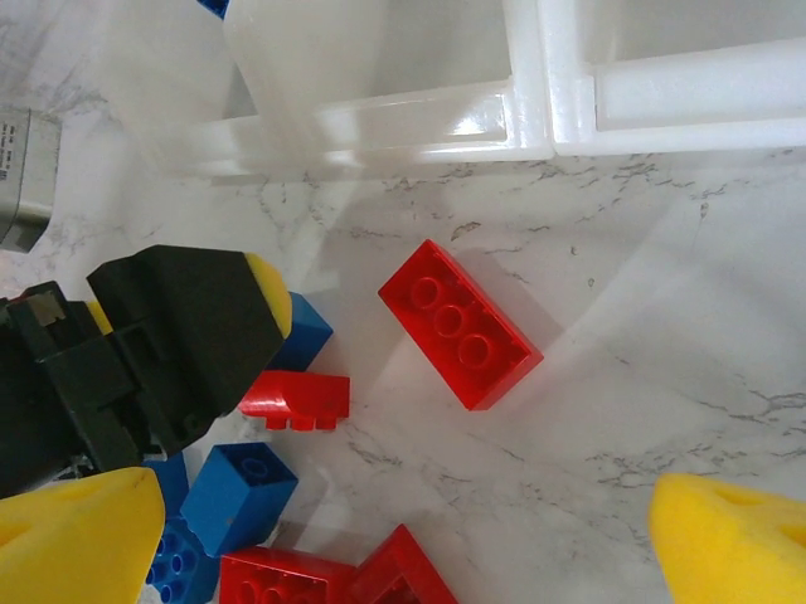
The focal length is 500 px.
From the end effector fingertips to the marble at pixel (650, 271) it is 13 centimeters.
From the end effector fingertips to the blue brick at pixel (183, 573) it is 20 centimeters.
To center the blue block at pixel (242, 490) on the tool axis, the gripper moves 7 centimeters left and 9 centimeters down.
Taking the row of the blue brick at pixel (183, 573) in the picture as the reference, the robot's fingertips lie above it.
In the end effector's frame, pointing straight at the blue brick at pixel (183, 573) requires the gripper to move down.
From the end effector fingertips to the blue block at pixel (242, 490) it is 15 centimeters.
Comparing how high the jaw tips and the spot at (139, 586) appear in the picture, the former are higher.
